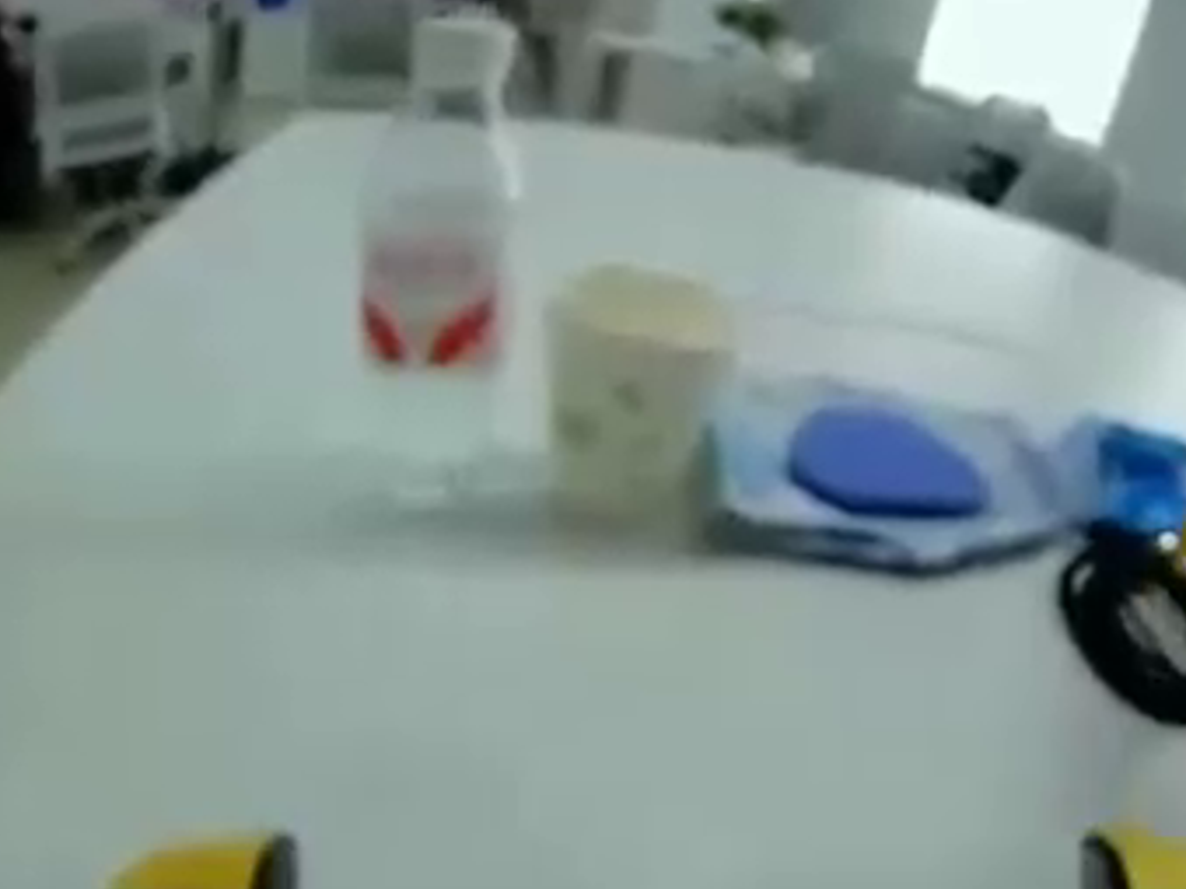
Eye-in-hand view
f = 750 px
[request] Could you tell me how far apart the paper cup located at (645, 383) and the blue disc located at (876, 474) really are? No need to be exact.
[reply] Approximately 0.13 m.
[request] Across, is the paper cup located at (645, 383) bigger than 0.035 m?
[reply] Yes.
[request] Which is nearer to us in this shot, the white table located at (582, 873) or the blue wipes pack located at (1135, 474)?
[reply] The white table.
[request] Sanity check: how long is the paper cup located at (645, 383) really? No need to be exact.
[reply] Approximately 0.10 m.
